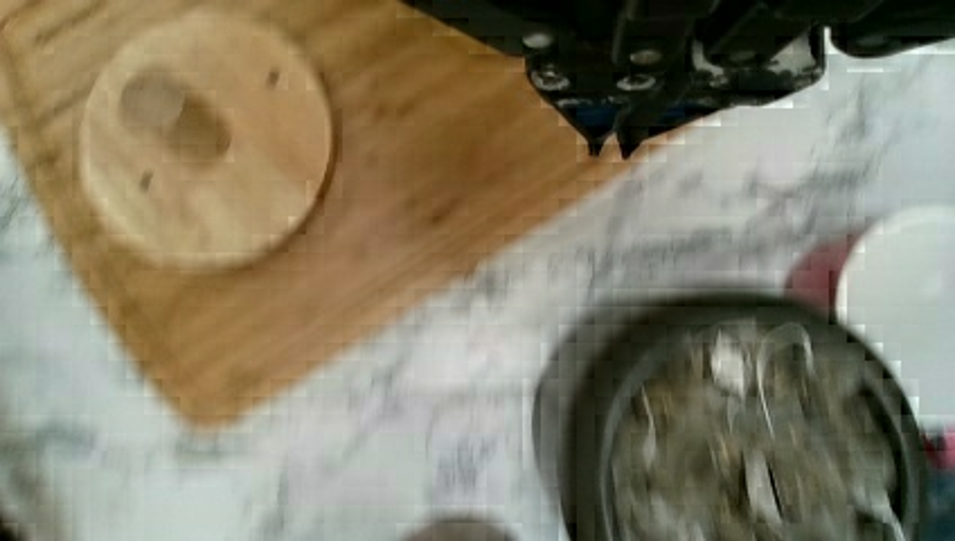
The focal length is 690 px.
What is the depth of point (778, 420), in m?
0.284
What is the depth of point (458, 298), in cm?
43.4
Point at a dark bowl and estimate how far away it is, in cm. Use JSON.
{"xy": [573, 418], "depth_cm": 30.8}
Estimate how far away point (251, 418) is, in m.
0.425
